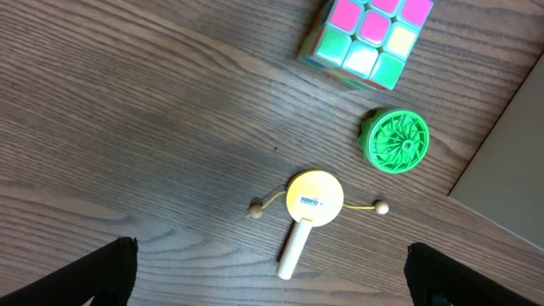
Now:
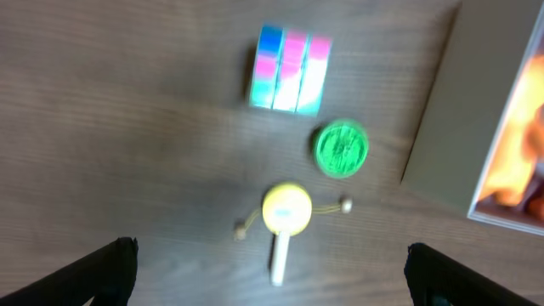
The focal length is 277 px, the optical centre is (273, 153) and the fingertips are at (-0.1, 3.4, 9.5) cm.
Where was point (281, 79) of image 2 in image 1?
[362, 32]
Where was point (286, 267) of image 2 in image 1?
[298, 260]
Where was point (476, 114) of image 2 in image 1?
out of view
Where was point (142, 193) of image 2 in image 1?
[152, 139]
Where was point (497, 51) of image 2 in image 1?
out of view
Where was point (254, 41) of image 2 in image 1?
out of view
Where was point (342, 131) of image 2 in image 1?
[406, 119]
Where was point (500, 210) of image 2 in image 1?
out of view
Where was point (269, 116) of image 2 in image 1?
[319, 86]
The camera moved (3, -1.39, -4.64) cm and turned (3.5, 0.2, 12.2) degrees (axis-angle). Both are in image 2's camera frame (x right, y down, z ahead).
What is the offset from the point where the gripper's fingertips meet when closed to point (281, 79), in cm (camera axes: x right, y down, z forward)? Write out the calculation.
Same point in image 1: (362, 32)
Lens distortion: small
Corrected for the turn = (362, 32) rotated by (-3.5, -0.2, -12.2) degrees = (334, 36)
Shift in x = 334 - 281 = 53 px
Pixels from centre = 334 - 273 = 61 px
Depth = (focal length * move right - pixels from centre * move ahead) / shift = (277 * 3 - 61 * (-4.64)) / 53 = (831 - (-283.04)) / 53 = 1114.04 / 53 = 21.0 cm
Right of the camera = (x - centre x) * depth / focal length = (281 - 273) * 21.0 / 277 = 0.6 cm
Down from the camera = (y - centre y) * depth / focal length = (79 - 153) * 21.0 / 277 = -5.6 cm
Offset = (right, down, depth) - fingertips = (0.6, -5.6, 21.0) - (-0.1, 3.4, 9.5) = (0.7, -9.0, 11.5) cm
Between the fingers? no
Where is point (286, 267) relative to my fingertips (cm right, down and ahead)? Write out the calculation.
Same point in image 1: (298, 260)
Lens distortion: small
Corrected for the turn = (298, 260) rotated by (-3.5, -0.2, -12.2) degrees = (322, 272)
Shift in x = 322 - 286 = 36 px
Pixels from centre = 322 - 273 = 49 px
Depth = (focal length * move right - pixels from centre * move ahead) / shift = (277 * 3 - 49 * (-4.64)) / 36 = (831 - (-227.36)) / 36 = 1058.36 / 36 = 29.4 cm
Right of the camera = (x - centre x) * depth / focal length = (286 - 273) * 29.4 / 277 = 1.4 cm
Down from the camera = (y - centre y) * depth / focal length = (267 - 153) * 29.4 / 277 = 12.1 cm
Offset = (right, down, depth) - fingertips = (1.4, 12.1, 29.4) - (-0.1, 3.4, 9.5) = (1.5, 8.7, 19.9) cm
Between the fingers? no
